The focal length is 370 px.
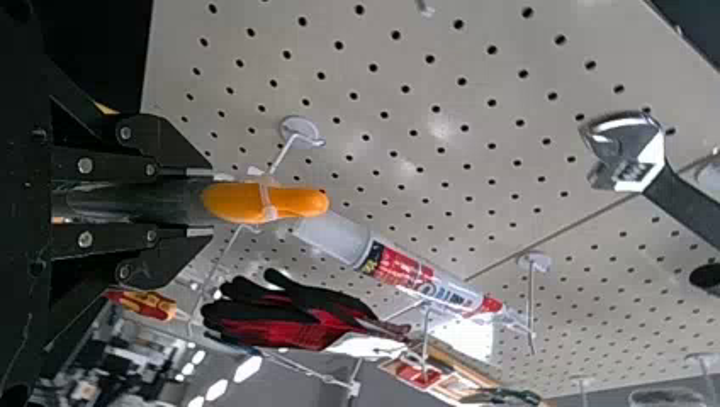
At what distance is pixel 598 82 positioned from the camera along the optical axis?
0.247 metres

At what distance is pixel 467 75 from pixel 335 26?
98 mm

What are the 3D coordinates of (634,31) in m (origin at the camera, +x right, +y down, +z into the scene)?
(0.167, -0.104, 0.222)

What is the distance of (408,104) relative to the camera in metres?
0.285

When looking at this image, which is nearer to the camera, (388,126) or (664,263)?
(388,126)

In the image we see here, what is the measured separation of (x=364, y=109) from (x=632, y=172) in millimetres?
184

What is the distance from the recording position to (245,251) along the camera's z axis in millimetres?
495

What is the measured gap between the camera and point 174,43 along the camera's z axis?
0.920 ft

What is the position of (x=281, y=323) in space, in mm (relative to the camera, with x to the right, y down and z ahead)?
(-84, 129, 390)

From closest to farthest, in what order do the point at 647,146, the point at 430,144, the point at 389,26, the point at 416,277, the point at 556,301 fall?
the point at 647,146, the point at 389,26, the point at 416,277, the point at 430,144, the point at 556,301

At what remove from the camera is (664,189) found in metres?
0.192

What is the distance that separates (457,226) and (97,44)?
14.49 inches

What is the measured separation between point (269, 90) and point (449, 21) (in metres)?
0.148

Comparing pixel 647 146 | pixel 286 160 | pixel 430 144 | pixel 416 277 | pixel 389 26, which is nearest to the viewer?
pixel 647 146

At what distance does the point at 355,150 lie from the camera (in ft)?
1.076

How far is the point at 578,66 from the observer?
24.2 cm

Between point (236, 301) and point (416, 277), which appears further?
point (236, 301)

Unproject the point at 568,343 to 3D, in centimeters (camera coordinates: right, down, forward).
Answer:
(30.1, 20.5, 52.8)

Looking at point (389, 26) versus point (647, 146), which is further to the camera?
point (389, 26)

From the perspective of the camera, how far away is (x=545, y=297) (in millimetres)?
450

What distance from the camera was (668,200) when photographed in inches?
7.73

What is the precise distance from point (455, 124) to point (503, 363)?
0.503 metres

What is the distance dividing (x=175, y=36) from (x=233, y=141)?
0.100 metres
